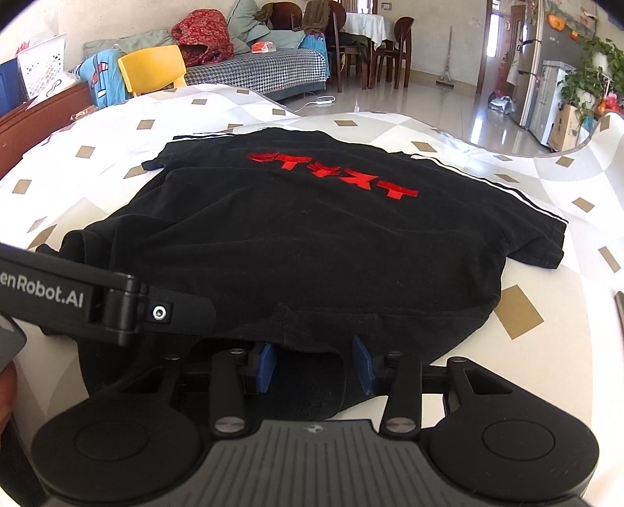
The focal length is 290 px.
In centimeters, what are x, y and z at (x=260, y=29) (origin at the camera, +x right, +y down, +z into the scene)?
(-41.9, -188.4, 165.8)

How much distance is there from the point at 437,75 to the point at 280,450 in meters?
4.946

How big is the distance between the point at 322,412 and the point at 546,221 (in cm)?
33.5

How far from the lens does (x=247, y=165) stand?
34.1 cm

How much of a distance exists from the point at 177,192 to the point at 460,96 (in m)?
3.848

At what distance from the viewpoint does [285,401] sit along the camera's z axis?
0.427 feet

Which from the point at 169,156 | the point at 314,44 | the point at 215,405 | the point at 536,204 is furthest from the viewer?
the point at 314,44

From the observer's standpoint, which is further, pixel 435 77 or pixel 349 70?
pixel 435 77

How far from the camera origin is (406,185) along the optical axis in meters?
0.314

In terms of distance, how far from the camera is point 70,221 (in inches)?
11.50

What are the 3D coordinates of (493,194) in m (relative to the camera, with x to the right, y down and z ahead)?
(0.227, -0.096, 0.309)

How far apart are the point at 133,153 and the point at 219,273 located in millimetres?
539

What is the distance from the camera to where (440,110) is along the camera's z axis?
2070 mm

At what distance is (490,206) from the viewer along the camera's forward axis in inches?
11.24

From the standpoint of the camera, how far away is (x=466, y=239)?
0.773 feet

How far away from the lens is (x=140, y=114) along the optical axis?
2.060 feet

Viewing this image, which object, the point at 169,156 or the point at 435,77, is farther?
the point at 435,77

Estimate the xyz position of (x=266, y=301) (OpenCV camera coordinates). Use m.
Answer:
(-0.030, 0.020, 0.185)

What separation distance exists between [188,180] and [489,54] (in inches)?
194.07

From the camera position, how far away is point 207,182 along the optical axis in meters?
0.300

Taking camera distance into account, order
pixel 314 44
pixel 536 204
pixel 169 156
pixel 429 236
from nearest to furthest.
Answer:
pixel 429 236 < pixel 536 204 < pixel 169 156 < pixel 314 44

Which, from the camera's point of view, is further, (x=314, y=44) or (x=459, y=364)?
(x=314, y=44)

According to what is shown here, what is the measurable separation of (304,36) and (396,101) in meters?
0.936
